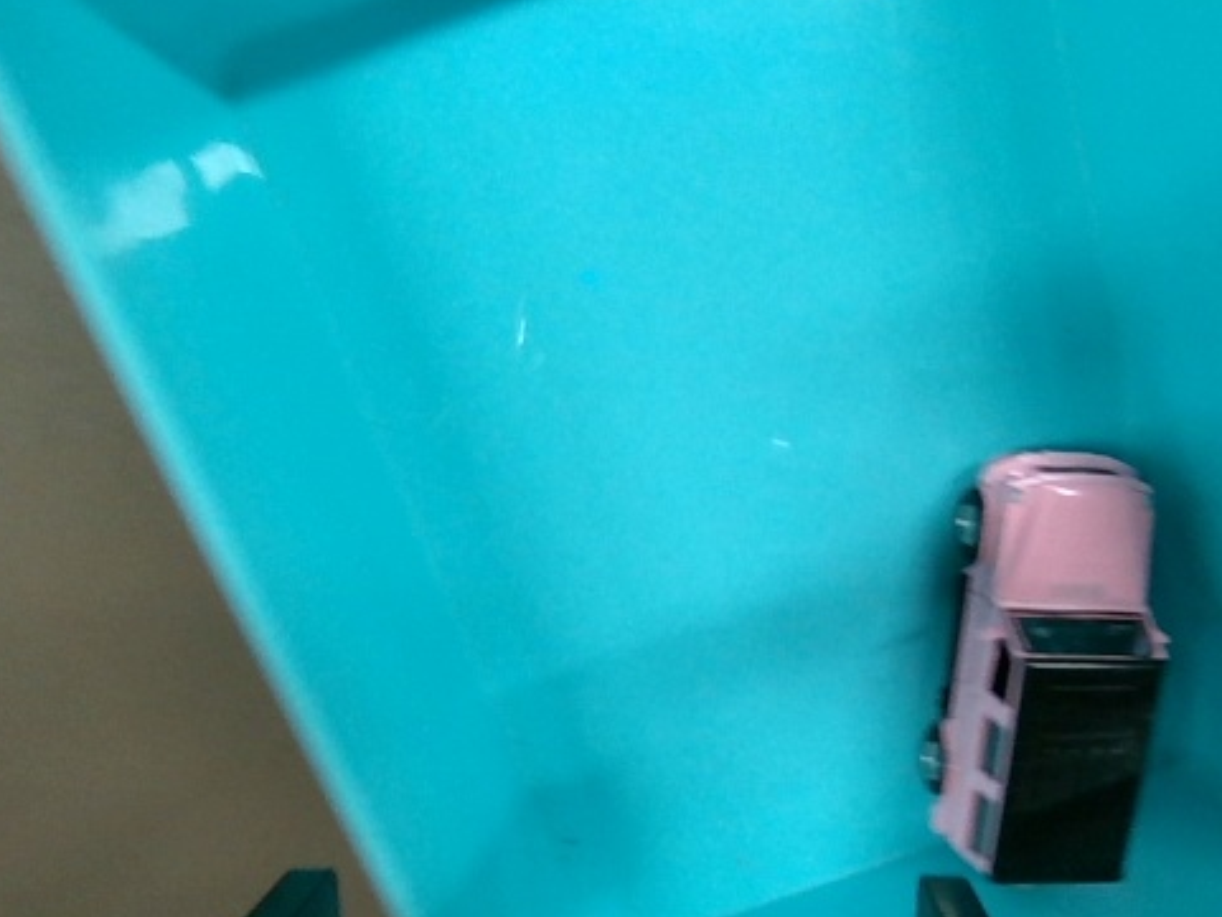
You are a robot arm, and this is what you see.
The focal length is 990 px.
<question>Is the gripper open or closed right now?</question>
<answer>The gripper is open, with its two fingertips set wide apart.</answer>
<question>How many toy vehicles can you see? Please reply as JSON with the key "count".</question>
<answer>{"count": 1}</answer>
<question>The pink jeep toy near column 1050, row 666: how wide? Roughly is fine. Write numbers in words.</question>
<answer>Six centimetres</answer>
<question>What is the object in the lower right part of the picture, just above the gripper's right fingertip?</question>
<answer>A pink toy car with a black roof</answer>
